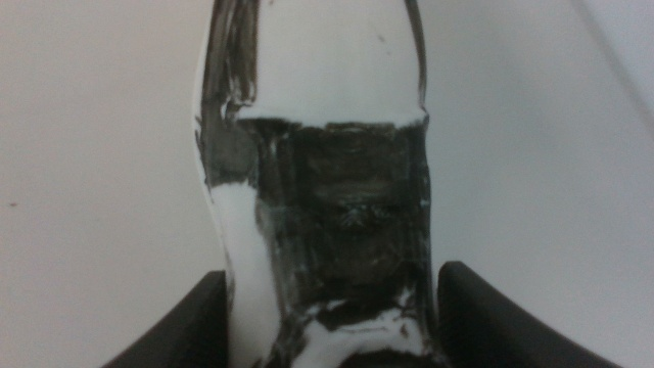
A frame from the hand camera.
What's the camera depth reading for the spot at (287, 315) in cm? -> 8.7
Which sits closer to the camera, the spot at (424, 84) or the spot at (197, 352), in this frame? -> spot at (197, 352)
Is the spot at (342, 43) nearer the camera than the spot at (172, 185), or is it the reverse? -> spot at (342, 43)
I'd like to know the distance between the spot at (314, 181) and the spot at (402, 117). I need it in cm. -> 2.4
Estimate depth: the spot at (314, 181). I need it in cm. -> 9.2
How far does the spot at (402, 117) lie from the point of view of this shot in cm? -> 9.9
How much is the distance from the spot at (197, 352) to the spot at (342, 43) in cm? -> 6.6
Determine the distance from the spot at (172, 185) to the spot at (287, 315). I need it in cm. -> 7.0
